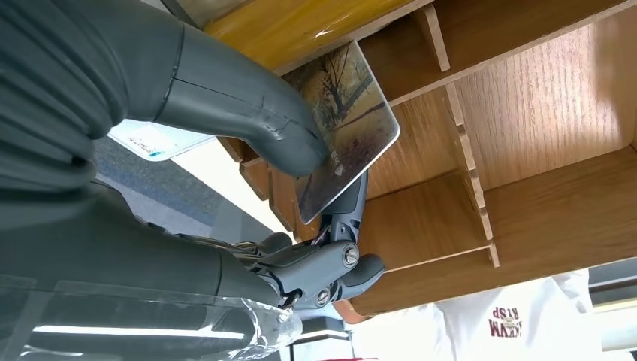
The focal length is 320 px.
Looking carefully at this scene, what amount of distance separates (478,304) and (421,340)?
0.573ft

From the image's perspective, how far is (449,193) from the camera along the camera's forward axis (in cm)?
23.2

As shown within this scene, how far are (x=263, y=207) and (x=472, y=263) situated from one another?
9.50 inches

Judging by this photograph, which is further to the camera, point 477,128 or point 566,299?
point 566,299

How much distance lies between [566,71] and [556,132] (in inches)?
1.63

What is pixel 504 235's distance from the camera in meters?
0.22

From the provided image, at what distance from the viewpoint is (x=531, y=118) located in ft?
0.68

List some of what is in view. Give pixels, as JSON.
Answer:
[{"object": "card", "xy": [347, 124]}]

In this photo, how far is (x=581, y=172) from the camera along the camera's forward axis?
22.2 centimetres

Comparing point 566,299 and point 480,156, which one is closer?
point 480,156

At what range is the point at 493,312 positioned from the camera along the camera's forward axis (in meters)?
0.73

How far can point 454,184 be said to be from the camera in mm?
234

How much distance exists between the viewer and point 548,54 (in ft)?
0.60

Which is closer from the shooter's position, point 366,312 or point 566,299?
point 366,312

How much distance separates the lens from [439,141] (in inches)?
8.75

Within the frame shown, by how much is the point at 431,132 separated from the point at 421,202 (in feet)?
0.17

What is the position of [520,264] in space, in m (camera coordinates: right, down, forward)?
(0.132, 0.052, 0.209)

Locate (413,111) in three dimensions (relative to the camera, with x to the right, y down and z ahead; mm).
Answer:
(63, -47, 210)
